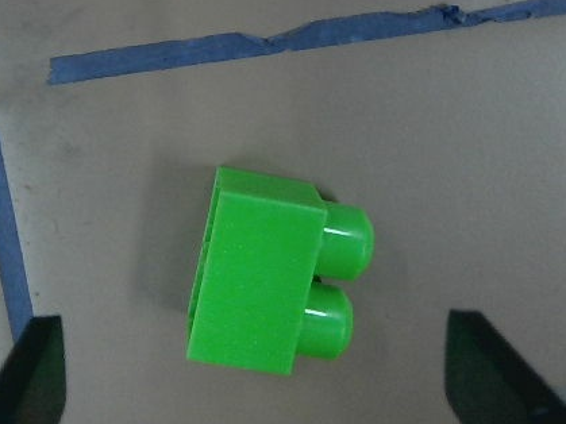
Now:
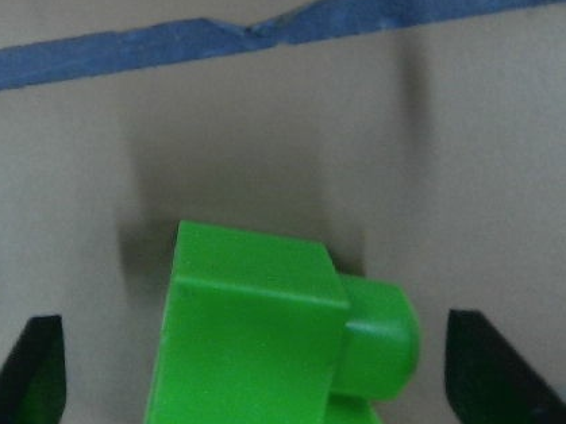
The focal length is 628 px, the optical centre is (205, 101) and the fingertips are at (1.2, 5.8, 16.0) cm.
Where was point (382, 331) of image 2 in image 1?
[349, 233]
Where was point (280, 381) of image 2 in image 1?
[283, 261]
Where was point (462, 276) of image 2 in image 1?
[405, 207]
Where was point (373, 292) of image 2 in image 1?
[344, 210]
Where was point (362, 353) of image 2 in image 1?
[336, 246]
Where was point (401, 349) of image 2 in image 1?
[361, 246]
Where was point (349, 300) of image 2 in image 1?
[327, 210]
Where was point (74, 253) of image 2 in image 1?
[146, 187]
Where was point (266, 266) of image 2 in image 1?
[275, 190]
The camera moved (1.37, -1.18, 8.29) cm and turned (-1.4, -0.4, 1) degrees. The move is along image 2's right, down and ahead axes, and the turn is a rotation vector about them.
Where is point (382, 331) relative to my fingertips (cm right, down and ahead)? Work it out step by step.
Match in image 1: (349, 233)
Lens distortion: small
Corrected for the turn = (349, 233) rotated by (1.4, 0.4, -1) degrees = (355, 215)
Shift in y = 215 - 331 = -116 px
Pixels from centre = 215 - 101 = 114 px
Depth = (focal length × move down - pixels from centre × move ahead) / shift = (628 × (-1.18) - 114 × 8.29) / (-116) = (-741.04 - 945.06) / (-116) = -1686.1 / (-116) = 14.5 cm
Right of the camera = (x - centre x) × depth / focal length = (382 - 205) × 14.5 / 628 = 4.1 cm
Down from the camera = (y - centre y) × depth / focal length = (331 - 101) × 14.5 / 628 = 5.3 cm
From the fingertips = (right, down, depth) - fingertips = (4.1, 5.3, 14.5) - (1.2, 5.8, 16.0) = (2.9, -0.5, -1.5) cm
Between the fingers? maybe
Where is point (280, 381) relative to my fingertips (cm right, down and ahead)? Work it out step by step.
Match in image 1: (283, 261)
Lens distortion: small
Corrected for the turn = (283, 261) rotated by (1.4, 0.4, -1) degrees = (290, 243)
Shift in y = 243 - 381 = -138 px
Pixels from centre = 243 - 101 = 142 px
Depth = (focal length × move down - pixels from centre × move ahead) / shift = (628 × (-1.18) - 142 × 8.29) / (-138) = (-741.04 - 1177.18) / (-138) = -1918.22 / (-138) = 13.9 cm
Right of the camera = (x - centre x) × depth / focal length = (280 - 205) × 13.9 / 628 = 1.7 cm
Down from the camera = (y - centre y) × depth / focal length = (381 - 101) × 13.9 / 628 = 6.2 cm
From the fingertips = (right, down, depth) - fingertips = (1.7, 6.2, 13.9) - (1.2, 5.8, 16.0) = (0.5, 0.4, -2.1) cm
Between the fingers? yes
